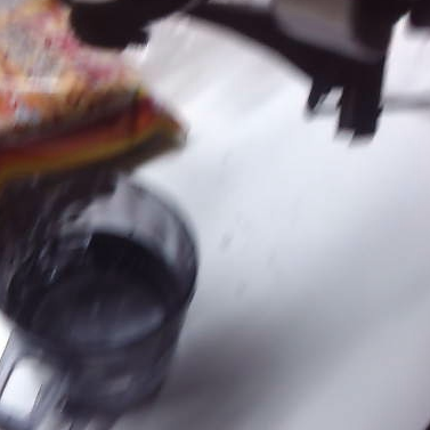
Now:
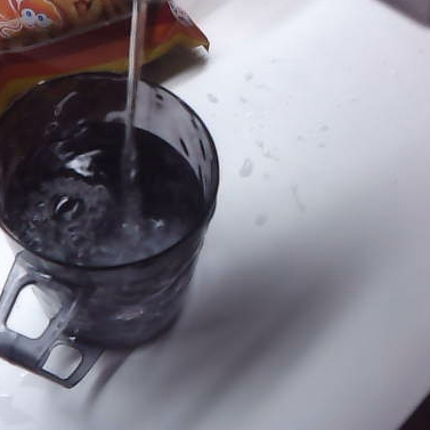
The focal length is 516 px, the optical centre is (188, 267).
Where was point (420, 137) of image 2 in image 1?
[384, 210]
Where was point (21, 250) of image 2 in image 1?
[15, 327]
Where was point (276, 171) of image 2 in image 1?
[252, 243]
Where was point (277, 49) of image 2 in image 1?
[251, 131]
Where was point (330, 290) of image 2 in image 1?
[306, 356]
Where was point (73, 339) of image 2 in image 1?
[61, 410]
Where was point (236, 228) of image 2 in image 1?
[216, 298]
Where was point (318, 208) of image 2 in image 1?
[293, 277]
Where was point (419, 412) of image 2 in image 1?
out of view
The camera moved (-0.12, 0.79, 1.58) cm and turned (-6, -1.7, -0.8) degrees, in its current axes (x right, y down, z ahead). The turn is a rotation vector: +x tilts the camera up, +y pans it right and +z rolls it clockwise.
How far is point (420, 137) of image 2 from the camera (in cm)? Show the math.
Match in image 1: (384, 210)
Lens distortion: small
Corrected for the turn = (384, 210) rotated by (6, 1.7, 0.8) degrees = (406, 156)
Disparity in y = 156 − 137 = 19 px
Pixels from centre = 156 − 267 = -111 px
Depth = (focal length × move down − pixels from centre × move ahead) ÷ disparity = (516 × 0.79 − (-111) × 1.58) ÷ 19 = (407.64 − (-175.38)) ÷ 19 = 583.02 ÷ 19 = 30.7 cm
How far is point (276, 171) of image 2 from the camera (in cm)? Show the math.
Match in image 1: (252, 243)
Lens distortion: small
Corrected for the turn = (252, 243) rotated by (6, 1.7, 0.8) degrees = (269, 189)
Disparity in y = 189 − 171 = 18 px
Pixels from centre = 189 − 267 = -78 px
Depth = (focal length × move down − pixels from centre × move ahead) ÷ disparity = (516 × 0.79 − (-78) × 1.58) ÷ 18 = (407.64 − (-123.24)) ÷ 18 = 530.88 ÷ 18 = 29.5 cm
